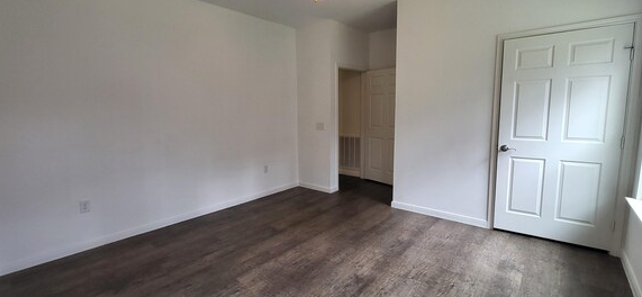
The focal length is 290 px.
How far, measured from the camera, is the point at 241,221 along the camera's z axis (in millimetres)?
3472

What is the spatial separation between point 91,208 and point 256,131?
2.11 meters

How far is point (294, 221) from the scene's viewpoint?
3.45 m

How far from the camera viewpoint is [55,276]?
7.69ft

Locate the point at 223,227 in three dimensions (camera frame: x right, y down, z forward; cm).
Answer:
(-110, 89, 328)

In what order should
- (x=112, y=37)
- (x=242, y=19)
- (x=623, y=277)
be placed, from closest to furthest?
(x=623, y=277) → (x=112, y=37) → (x=242, y=19)

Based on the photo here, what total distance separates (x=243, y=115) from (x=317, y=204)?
5.26ft

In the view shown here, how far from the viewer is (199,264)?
251 cm

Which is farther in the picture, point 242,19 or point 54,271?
point 242,19

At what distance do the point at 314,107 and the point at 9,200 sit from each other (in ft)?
11.4

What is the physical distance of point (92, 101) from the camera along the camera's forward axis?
2.73 metres

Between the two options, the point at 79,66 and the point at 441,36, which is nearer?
the point at 79,66

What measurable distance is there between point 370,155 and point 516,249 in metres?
2.87

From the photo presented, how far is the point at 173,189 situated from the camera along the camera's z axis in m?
3.40

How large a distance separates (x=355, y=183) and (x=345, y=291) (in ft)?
10.00

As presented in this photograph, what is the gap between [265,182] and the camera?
14.6ft

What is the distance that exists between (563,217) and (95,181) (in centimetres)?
445

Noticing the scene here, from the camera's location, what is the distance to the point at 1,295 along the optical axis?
211 centimetres

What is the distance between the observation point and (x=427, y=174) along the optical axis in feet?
11.5

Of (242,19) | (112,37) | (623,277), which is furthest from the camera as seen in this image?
(242,19)

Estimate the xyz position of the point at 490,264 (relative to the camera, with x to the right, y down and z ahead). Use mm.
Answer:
(1409, 966, 2454)

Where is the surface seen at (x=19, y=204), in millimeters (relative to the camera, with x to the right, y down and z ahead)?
(-2504, 462, 2408)
